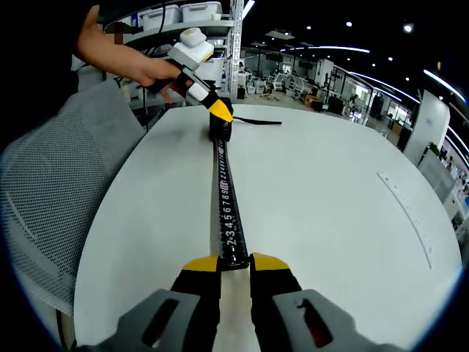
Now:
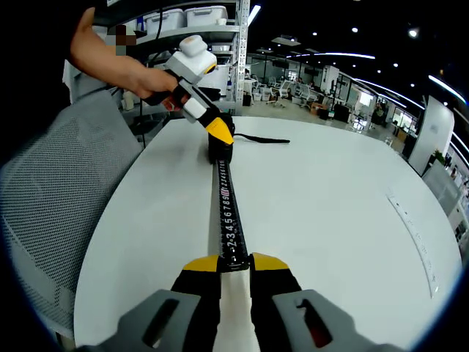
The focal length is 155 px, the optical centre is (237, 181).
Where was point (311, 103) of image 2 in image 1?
[305, 96]
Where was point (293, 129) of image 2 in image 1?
[290, 115]
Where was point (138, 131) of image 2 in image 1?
hidden
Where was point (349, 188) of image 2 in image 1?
[342, 165]
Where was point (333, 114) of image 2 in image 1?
[327, 107]
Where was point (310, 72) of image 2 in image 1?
[304, 66]
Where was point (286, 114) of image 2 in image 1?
[281, 107]
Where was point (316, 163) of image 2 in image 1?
[309, 143]
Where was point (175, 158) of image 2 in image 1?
[177, 139]
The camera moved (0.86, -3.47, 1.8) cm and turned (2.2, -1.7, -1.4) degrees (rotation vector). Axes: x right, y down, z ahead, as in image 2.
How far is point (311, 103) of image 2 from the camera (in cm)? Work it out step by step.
Match in image 1: (305, 96)
Lens distortion: too large to triangulate
Depth ≈ 406.3 cm
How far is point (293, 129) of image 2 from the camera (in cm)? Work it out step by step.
Match in image 1: (290, 115)
Lens distortion: too large to triangulate
Depth ≈ 49.3 cm
